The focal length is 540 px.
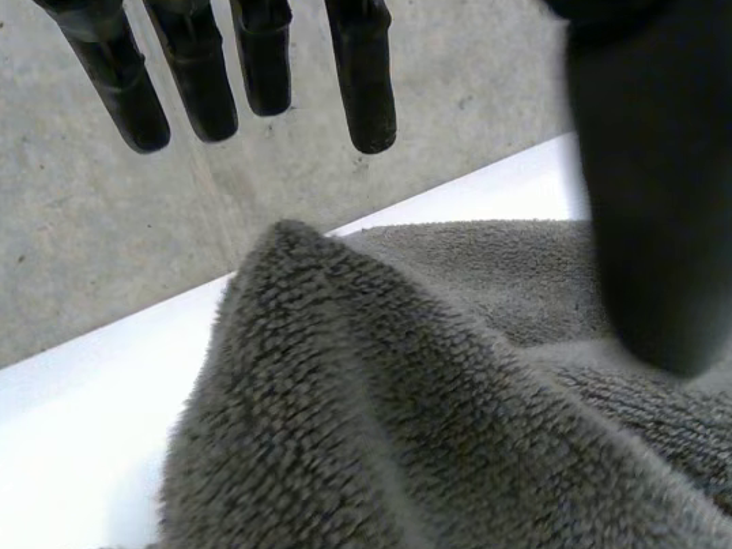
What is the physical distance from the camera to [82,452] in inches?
14.17

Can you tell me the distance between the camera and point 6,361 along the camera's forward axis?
21.77 inches

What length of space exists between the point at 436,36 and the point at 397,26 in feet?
0.224

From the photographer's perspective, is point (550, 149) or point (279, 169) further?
point (550, 149)

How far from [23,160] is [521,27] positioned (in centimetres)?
73.7

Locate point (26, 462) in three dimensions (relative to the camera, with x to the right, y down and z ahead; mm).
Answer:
(-235, 130, 367)

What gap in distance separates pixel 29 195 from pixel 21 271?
80 mm

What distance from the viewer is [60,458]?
1.180 ft

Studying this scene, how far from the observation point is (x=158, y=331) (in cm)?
53.4

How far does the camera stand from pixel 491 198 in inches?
26.89

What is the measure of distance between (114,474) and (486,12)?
31.16 inches

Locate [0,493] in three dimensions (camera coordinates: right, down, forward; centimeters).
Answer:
(-23.3, 13.9, 33.8)

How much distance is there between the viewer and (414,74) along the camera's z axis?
76.2 cm

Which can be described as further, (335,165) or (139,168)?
(335,165)

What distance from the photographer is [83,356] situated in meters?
0.524

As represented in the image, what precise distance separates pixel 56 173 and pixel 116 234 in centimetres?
8.6

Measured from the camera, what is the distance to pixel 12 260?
1.782 feet

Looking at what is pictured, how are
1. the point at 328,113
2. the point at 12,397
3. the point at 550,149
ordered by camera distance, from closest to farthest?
the point at 12,397 → the point at 328,113 → the point at 550,149

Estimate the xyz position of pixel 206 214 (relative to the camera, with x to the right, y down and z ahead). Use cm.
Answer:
(-19.2, -7.2, 63.9)

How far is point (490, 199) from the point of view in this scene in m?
0.678

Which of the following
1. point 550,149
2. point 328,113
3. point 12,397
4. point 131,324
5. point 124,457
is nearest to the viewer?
point 124,457

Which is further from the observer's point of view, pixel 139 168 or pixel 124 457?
pixel 139 168

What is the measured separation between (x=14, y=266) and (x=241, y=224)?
0.246m
